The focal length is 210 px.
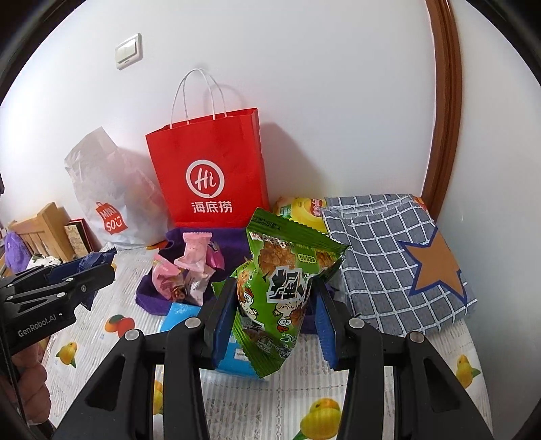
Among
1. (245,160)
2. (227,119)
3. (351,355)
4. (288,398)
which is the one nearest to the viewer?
(351,355)

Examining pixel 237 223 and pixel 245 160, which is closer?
pixel 245 160

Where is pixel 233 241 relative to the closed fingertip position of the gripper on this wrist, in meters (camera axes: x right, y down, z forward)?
(-0.093, -0.012, 0.326)

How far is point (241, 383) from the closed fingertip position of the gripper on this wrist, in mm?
204

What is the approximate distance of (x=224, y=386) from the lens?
22.3 cm

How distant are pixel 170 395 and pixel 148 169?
1.935 ft

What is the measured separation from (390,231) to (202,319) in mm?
428

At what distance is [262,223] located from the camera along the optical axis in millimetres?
94

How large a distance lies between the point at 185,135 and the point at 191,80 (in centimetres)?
17.0

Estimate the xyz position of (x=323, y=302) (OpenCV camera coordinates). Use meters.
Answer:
(0.022, 0.033, 0.090)

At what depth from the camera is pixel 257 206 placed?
416mm

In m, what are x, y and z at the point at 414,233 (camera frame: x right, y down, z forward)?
(0.301, 0.006, 0.377)

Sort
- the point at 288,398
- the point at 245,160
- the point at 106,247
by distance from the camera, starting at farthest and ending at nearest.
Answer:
the point at 106,247 > the point at 245,160 > the point at 288,398

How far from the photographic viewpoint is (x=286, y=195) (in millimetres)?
530

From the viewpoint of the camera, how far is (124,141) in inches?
17.11

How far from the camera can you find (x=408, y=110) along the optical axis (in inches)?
14.69

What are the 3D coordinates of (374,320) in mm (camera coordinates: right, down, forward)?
(142, 127, 253)

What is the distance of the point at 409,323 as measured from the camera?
0.246 meters

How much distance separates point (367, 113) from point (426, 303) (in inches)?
16.43

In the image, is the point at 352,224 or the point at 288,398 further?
the point at 352,224

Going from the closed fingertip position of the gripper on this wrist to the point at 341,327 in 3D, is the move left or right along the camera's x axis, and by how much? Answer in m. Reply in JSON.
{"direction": "right", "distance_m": 0.025}

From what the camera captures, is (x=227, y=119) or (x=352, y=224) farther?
(x=352, y=224)

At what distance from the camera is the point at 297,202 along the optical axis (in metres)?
0.488

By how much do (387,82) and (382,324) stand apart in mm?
497

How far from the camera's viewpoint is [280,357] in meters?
0.101

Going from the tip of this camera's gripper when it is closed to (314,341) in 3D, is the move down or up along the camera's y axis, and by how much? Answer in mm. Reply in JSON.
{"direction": "down", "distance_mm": 128}

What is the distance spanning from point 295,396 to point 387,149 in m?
0.547
